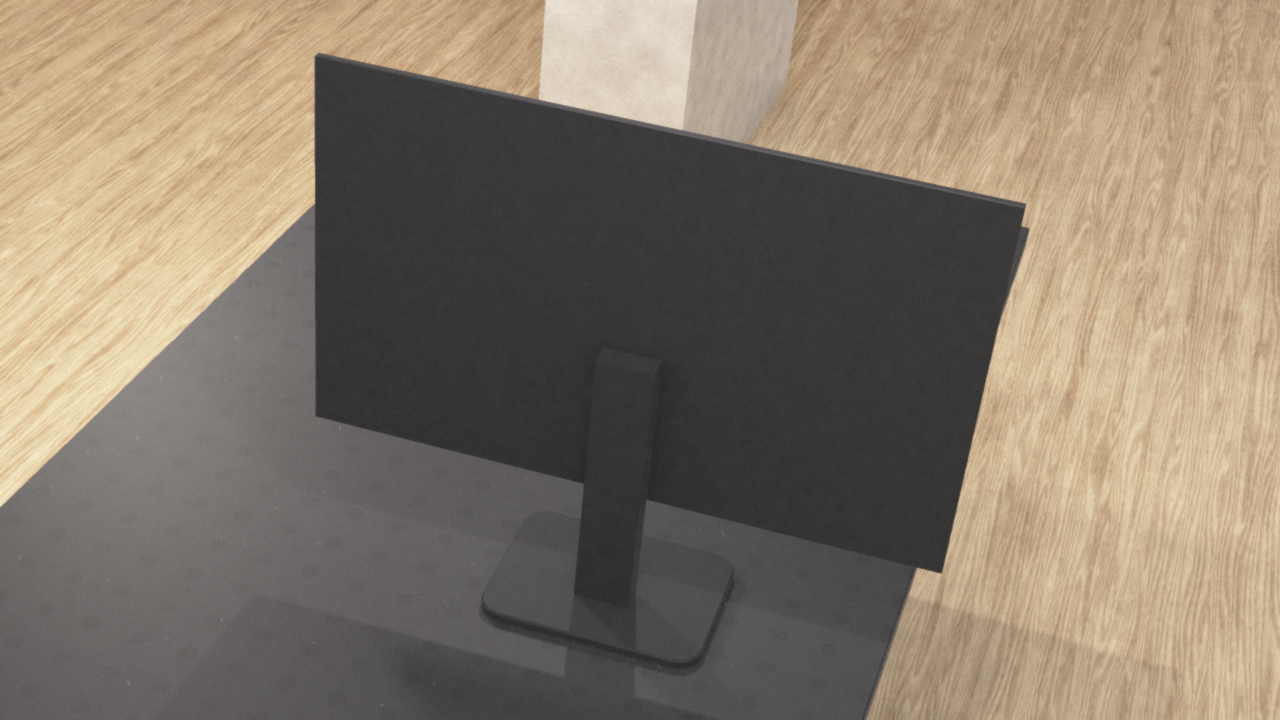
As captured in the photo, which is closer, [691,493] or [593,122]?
[593,122]

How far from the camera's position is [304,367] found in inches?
84.79

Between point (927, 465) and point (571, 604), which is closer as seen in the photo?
point (927, 465)

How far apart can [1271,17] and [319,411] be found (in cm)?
378.8

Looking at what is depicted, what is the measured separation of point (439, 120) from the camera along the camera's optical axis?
1.659 m

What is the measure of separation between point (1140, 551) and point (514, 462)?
1538mm

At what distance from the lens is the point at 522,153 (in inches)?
65.05

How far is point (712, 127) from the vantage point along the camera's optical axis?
374.0cm

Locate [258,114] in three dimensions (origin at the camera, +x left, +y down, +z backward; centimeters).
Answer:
(79.5, -51.2, -402.5)

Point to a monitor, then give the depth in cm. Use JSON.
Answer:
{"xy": [649, 336], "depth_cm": 171.2}

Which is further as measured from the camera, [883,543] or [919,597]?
[919,597]

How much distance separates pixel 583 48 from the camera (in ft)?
11.414

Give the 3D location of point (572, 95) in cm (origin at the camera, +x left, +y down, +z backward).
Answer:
(12.4, -48.4, -353.5)

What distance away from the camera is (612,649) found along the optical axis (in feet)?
5.926

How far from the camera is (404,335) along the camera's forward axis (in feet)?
5.869

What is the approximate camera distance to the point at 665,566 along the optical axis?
190.5 cm

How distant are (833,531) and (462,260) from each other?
0.418 metres

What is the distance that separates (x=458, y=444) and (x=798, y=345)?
1.191ft
